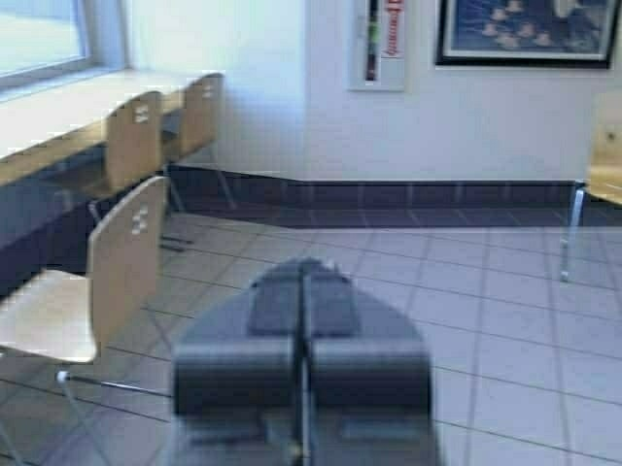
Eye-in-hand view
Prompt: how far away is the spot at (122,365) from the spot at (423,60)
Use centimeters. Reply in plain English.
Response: Close to 193 cm.

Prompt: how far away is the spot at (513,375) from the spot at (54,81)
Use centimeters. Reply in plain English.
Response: Close to 231 cm.

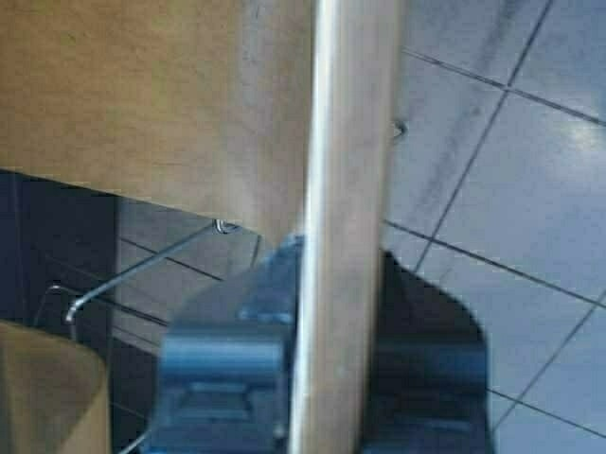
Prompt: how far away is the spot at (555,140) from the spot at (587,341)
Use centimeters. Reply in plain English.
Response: Close to 40 cm.

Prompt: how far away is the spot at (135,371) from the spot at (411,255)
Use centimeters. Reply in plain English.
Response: Close to 71 cm.

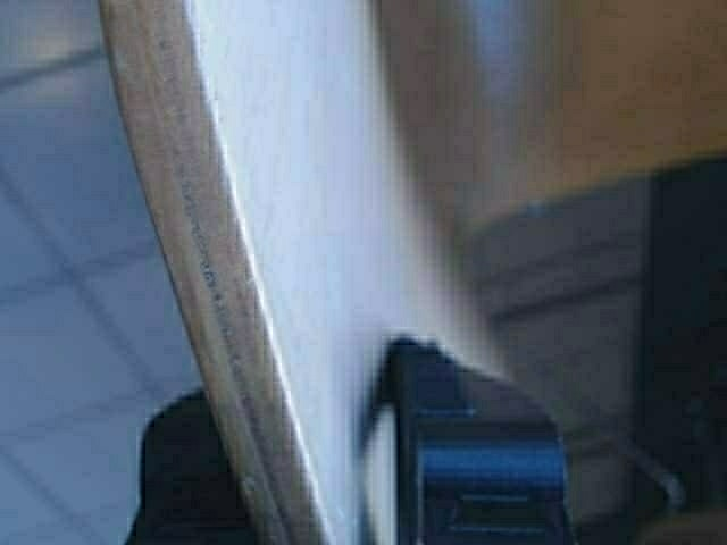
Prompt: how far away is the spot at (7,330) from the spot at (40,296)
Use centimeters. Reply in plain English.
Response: Close to 8 cm.

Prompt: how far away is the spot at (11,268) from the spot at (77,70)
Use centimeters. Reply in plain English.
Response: Close to 30 cm.

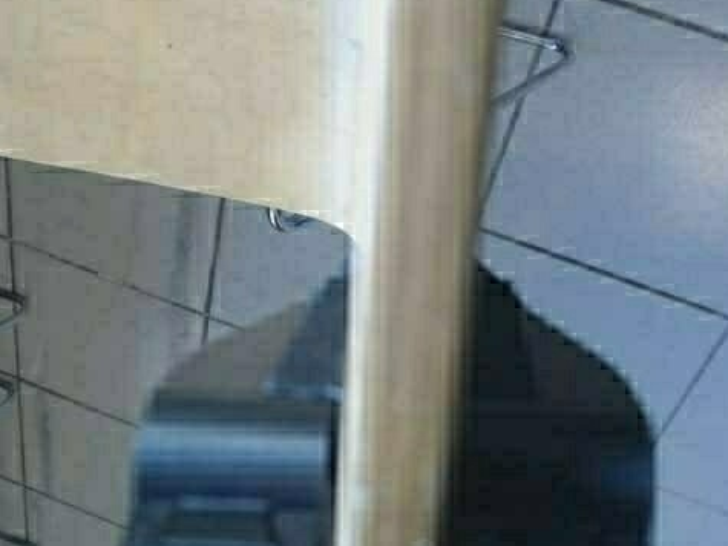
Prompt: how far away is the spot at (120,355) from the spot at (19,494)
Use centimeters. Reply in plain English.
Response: Close to 43 cm.

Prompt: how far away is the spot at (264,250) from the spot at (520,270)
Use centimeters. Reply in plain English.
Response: Close to 29 cm.

